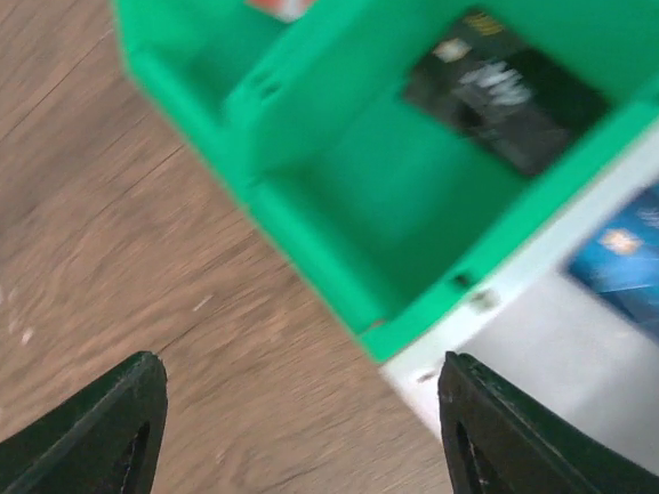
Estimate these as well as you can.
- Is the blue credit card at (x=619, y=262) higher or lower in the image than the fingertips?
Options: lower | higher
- higher
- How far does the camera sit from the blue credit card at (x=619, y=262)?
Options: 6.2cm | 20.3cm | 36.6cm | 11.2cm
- 20.3cm
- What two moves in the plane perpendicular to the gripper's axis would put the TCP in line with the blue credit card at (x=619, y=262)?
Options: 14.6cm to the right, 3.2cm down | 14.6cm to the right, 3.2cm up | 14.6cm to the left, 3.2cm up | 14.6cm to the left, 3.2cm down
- 14.6cm to the right, 3.2cm down
